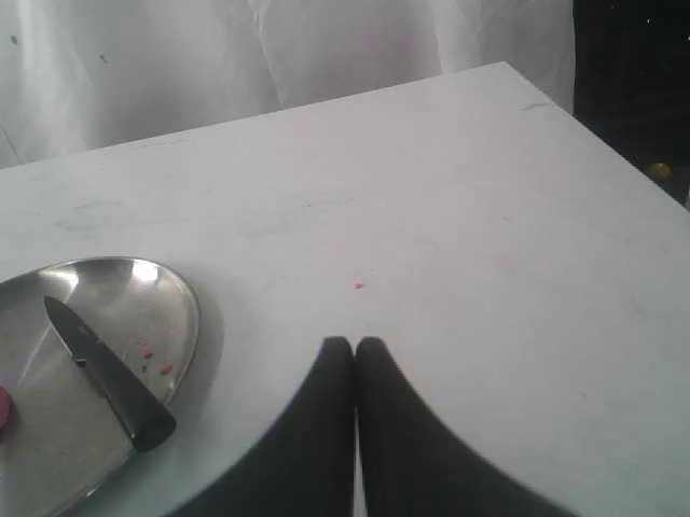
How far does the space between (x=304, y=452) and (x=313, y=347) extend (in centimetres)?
26.2

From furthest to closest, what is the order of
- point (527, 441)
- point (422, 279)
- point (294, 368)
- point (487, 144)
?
point (487, 144) → point (422, 279) → point (294, 368) → point (527, 441)

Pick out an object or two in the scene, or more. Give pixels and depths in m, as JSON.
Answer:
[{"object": "knife", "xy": [102, 372], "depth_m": 0.330}, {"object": "plate", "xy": [163, 292], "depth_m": 0.385}]

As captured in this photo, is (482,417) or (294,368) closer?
(482,417)

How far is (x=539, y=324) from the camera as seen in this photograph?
1.033 feet

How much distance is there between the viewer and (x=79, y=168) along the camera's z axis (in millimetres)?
586

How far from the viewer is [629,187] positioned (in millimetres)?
401

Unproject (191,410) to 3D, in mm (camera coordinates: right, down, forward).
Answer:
(-87, 100, 306)

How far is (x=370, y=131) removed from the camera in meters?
0.542

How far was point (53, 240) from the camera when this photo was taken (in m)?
0.477

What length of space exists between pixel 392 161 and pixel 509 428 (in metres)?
0.281

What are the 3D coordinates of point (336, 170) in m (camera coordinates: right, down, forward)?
(-0.006, -0.060, 0.492)

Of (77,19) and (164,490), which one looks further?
(77,19)

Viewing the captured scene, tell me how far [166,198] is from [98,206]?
0.068m

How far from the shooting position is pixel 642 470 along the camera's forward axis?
240 mm

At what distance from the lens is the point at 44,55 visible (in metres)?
0.670

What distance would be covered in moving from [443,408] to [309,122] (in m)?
0.381

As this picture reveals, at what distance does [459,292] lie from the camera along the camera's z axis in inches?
13.59
